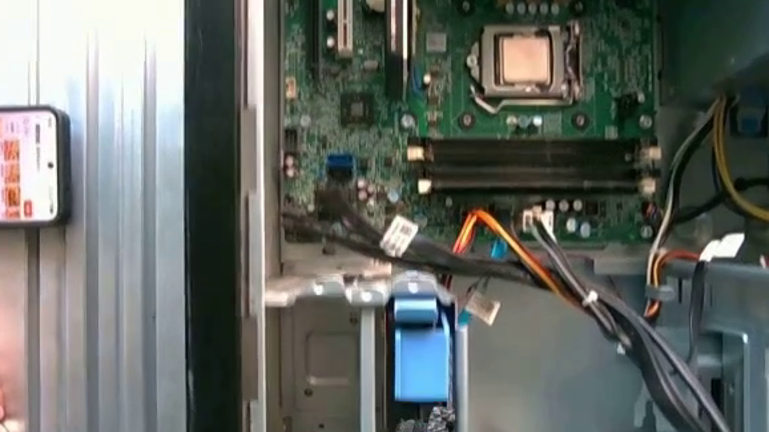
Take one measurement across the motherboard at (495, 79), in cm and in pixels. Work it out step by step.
Real size ≈ 24.2 cm
Endpoints: (284, 79), (655, 79)
Apparent size = 655 - 284 = 371 px
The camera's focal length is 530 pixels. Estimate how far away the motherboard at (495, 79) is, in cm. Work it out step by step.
Depth = focal length × real size / apparent size = 530 × 24.2 / 371 = 34.6 cm
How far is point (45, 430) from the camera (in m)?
0.354
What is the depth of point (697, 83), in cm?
31.2
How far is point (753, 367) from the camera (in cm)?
25.0
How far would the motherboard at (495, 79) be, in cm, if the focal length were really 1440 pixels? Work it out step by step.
Depth = focal length × real size / apparent size = 1440 × 24.2 / 371 = 93.9 cm
